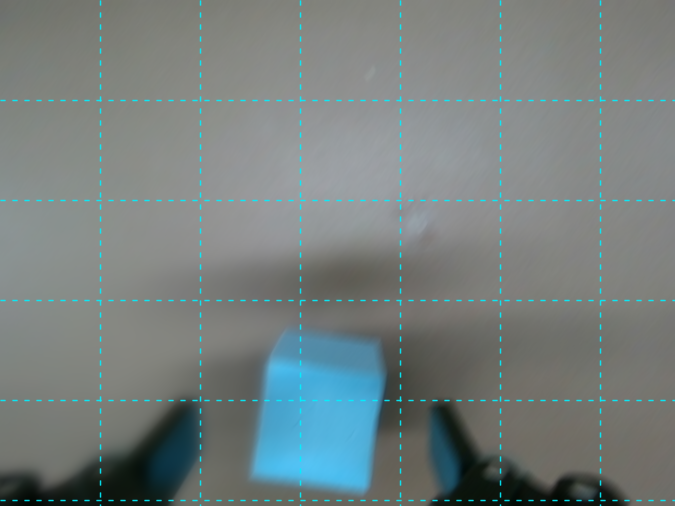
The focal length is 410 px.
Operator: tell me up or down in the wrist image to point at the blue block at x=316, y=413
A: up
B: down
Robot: B
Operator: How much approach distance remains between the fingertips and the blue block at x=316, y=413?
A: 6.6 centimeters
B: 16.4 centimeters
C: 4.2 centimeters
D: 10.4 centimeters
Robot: C
